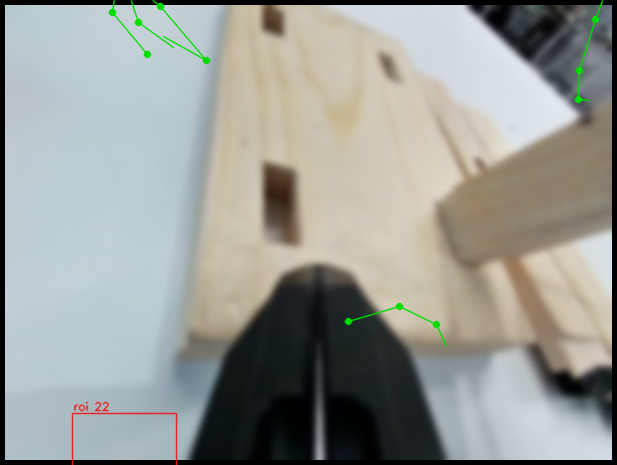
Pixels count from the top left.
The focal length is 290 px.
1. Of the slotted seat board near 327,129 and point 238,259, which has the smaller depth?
point 238,259
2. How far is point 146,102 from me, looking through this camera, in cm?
13.5 centimeters
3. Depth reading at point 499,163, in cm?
13.0 centimeters
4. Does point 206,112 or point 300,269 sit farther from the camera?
point 206,112
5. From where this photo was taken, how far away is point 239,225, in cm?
9.8 centimeters
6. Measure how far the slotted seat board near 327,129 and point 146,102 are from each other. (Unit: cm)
8.6 centimeters
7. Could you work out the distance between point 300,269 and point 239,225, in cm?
2.6 centimeters
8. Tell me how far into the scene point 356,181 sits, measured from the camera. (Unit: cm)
13.2 centimeters
